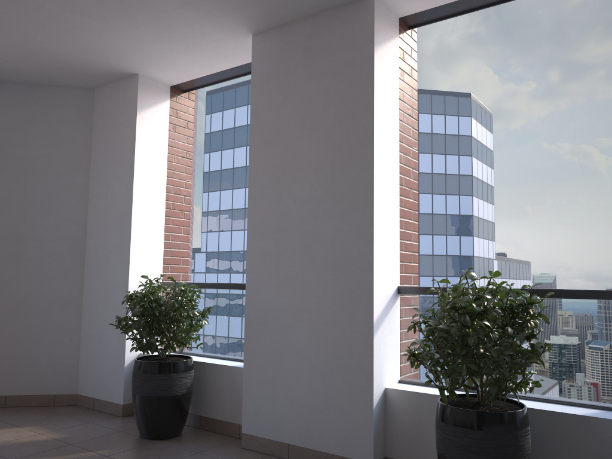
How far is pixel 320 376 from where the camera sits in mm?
3264

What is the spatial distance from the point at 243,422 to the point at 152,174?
2.30m

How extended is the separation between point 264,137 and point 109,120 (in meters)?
1.88

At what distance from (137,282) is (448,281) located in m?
2.79

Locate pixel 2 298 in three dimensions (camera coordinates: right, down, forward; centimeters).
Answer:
(-268, 61, 467)

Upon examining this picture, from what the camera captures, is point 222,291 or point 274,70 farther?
point 222,291

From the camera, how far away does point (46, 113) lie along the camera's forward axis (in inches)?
192

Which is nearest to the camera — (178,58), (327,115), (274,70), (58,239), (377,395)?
(377,395)

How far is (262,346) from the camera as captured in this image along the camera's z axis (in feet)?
11.6

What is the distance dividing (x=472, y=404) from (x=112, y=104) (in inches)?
155

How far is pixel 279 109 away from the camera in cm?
365

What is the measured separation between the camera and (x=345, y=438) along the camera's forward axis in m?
3.13

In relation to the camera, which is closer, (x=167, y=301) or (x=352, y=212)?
(x=352, y=212)

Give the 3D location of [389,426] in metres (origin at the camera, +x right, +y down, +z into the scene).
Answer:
(0.49, 1.16, 3.13)

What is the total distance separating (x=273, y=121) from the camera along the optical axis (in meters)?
3.67

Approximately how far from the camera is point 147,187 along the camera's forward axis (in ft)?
15.2

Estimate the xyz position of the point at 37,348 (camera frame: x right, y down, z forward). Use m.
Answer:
(-2.37, 1.05, 4.68)

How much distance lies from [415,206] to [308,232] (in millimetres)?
793

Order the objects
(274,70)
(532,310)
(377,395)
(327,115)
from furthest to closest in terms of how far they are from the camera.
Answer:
(274,70) > (327,115) > (377,395) > (532,310)

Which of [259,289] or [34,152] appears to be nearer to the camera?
[259,289]

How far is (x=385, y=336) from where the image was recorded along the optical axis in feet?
10.5

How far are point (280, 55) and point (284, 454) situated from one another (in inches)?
105

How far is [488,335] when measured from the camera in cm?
237
